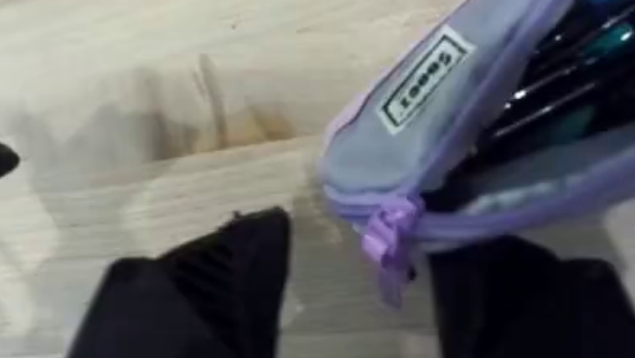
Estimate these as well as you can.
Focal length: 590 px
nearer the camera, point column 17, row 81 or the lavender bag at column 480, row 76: the lavender bag at column 480, row 76
